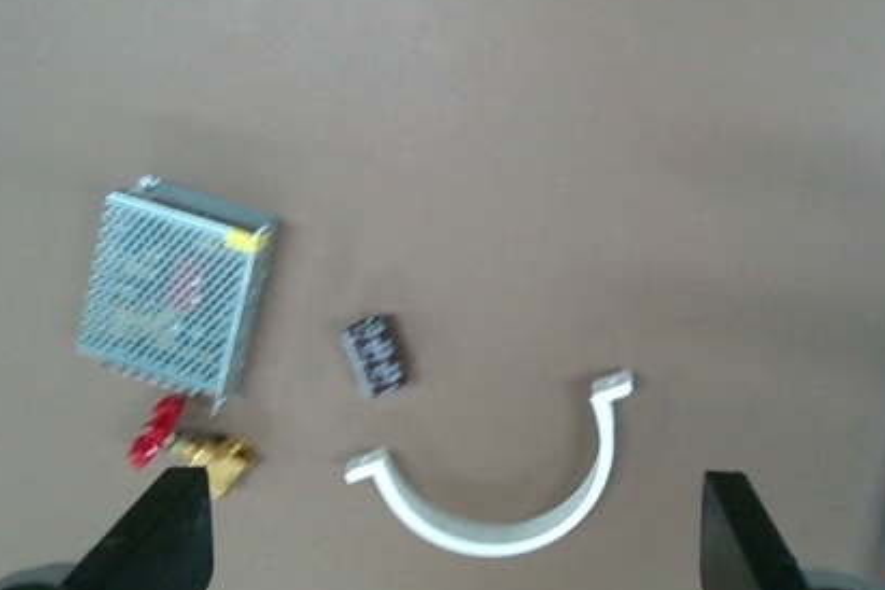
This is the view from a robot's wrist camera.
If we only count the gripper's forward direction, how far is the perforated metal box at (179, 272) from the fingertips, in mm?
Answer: ~363 millimetres
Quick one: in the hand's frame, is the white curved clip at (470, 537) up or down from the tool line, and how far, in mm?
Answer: 200 millimetres down
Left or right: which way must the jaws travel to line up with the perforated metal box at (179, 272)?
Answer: left
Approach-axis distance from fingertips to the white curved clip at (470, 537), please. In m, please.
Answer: ~0.383 metres
